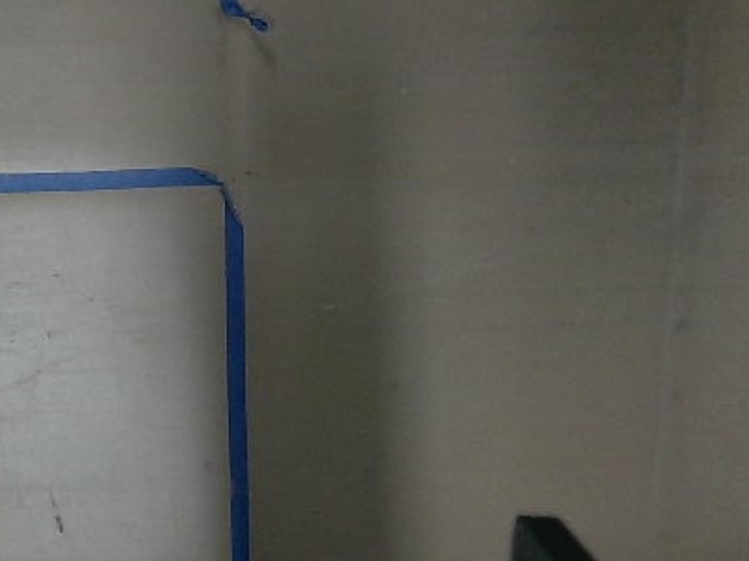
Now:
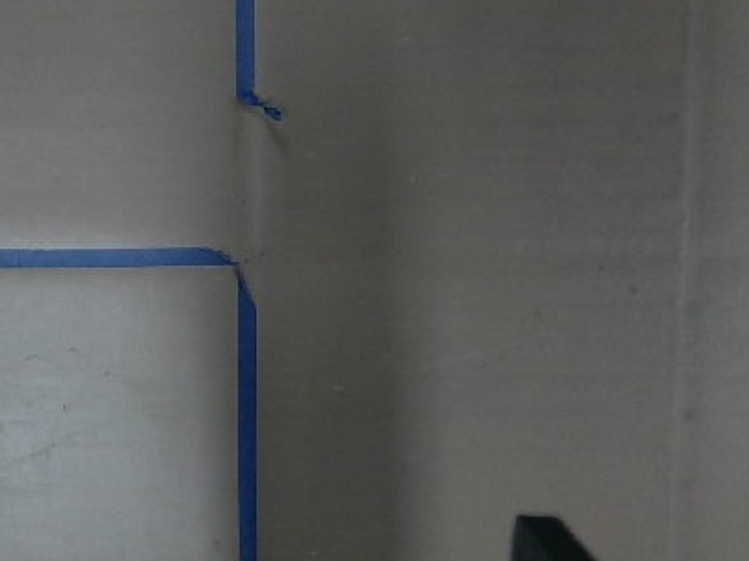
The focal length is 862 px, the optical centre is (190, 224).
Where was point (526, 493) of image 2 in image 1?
[517, 407]
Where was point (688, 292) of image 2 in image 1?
[683, 202]
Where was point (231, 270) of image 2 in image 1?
[217, 190]
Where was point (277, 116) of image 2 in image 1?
[263, 27]
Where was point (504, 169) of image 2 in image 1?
[498, 80]
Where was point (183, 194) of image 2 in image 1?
[165, 112]
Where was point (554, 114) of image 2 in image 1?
[551, 20]
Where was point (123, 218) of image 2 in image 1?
[104, 138]
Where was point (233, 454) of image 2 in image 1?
[222, 376]
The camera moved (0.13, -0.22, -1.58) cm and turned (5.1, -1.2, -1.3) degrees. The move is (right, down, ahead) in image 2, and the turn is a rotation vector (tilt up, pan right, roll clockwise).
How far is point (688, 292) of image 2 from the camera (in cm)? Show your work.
In image 1: (683, 202)
Lens distortion: small
Without the rotation = (683, 202) rotated by (-5.1, 1.2, 1.3) degrees = (708, 291)
Disparity in x = 708 - 688 = 20 px
Pixels from centre = 708 - 190 = 518 px
Depth = (focal length * move right - pixels from centre * move ahead) / disparity = (862 * 0.13 - 518 * (-1.58)) / 20 = (112.06 - (-818.44)) / 20 = 930.5 / 20 = 46.5 cm
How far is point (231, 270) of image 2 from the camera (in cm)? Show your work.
In image 1: (217, 190)
Lens distortion: small
Without the rotation = (217, 190) rotated by (-5.1, 1.2, 1.3) degrees = (235, 268)
Disparity in x = 235 - 231 = 4 px, too small to triangulate
Depth by eye ≈ 47.3 cm
